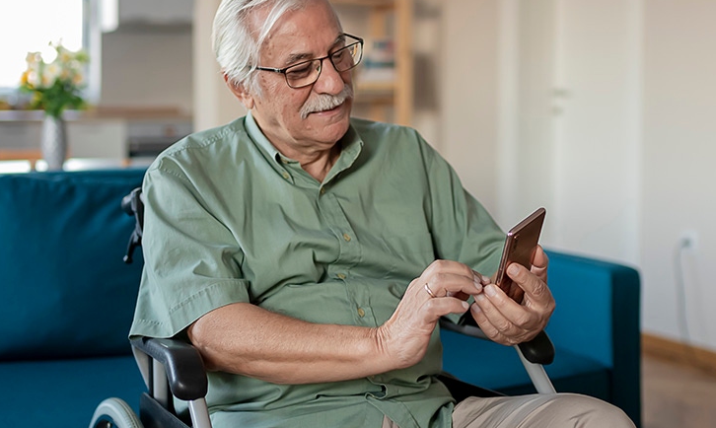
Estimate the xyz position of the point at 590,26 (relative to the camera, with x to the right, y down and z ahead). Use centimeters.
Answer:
(115, -93, 472)

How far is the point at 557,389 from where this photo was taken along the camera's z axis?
222cm

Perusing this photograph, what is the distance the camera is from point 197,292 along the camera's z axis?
1.42 metres

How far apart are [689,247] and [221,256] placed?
10.1 ft

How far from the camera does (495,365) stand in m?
2.24

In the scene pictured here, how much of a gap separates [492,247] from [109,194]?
1114 millimetres

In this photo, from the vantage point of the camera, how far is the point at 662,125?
4.20 metres

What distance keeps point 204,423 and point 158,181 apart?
16.6 inches

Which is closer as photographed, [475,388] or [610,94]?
[475,388]

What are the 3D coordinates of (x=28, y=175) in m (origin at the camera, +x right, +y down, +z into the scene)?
(-0.82, -0.10, 2.38)

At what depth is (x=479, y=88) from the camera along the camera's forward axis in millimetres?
5534

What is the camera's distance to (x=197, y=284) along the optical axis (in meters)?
1.42

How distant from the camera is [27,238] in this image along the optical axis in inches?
88.7

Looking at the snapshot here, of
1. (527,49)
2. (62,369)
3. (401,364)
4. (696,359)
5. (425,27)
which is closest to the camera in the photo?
(401,364)

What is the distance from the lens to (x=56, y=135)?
326 centimetres

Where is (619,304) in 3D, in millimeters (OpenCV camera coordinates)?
(622, 214, 2269)

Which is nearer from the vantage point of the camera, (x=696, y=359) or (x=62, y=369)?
(x=62, y=369)

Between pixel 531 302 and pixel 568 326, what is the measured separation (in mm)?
986

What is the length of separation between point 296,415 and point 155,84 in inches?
241

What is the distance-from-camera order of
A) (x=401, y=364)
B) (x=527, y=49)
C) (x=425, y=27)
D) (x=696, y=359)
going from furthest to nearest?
(x=425, y=27)
(x=527, y=49)
(x=696, y=359)
(x=401, y=364)

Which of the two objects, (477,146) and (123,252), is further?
(477,146)

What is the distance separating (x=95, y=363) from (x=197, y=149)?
867 millimetres

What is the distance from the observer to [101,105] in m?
7.11
